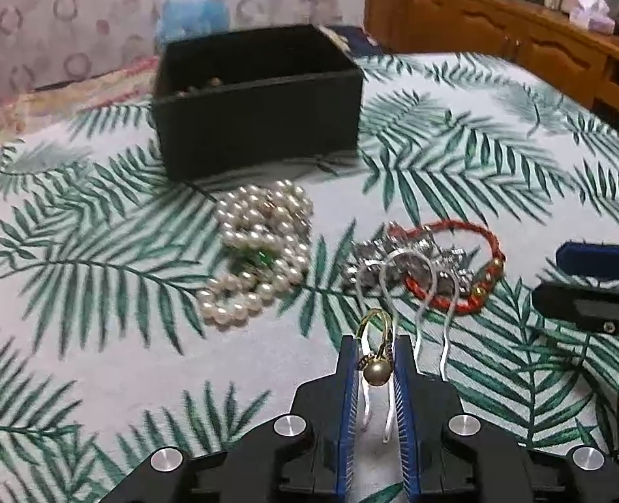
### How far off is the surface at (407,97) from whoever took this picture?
around 12.9 inches

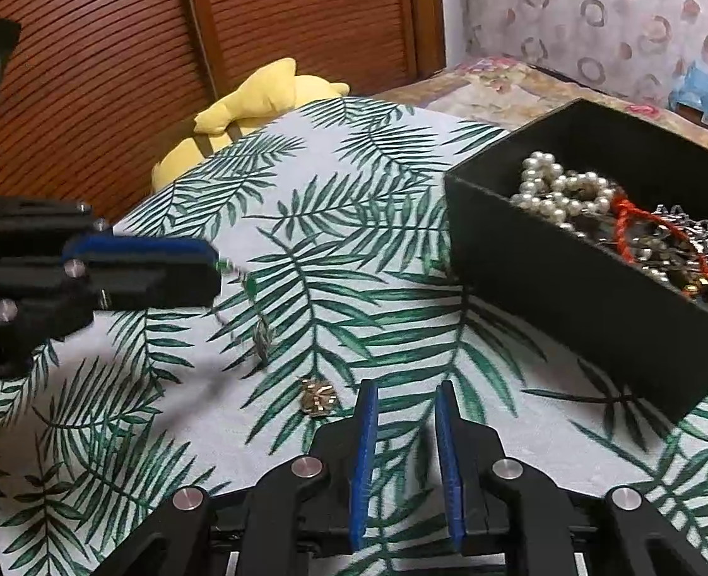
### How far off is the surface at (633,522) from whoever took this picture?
around 2.0 inches

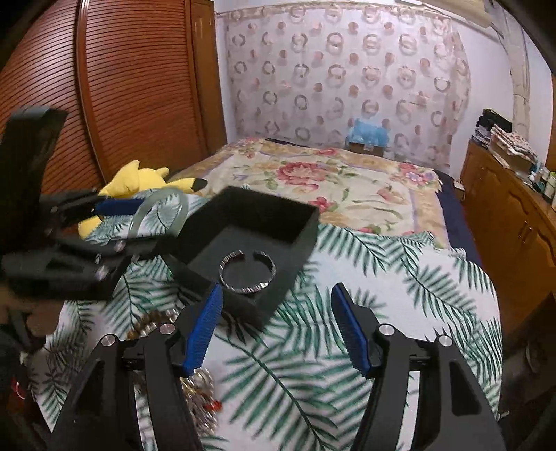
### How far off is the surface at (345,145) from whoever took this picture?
around 70.6 inches

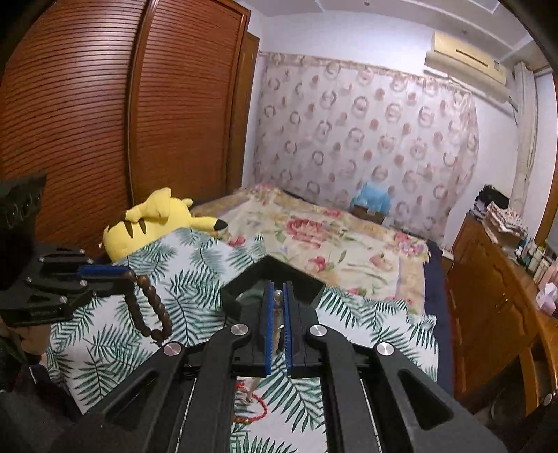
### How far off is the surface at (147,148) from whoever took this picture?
around 34.1 inches

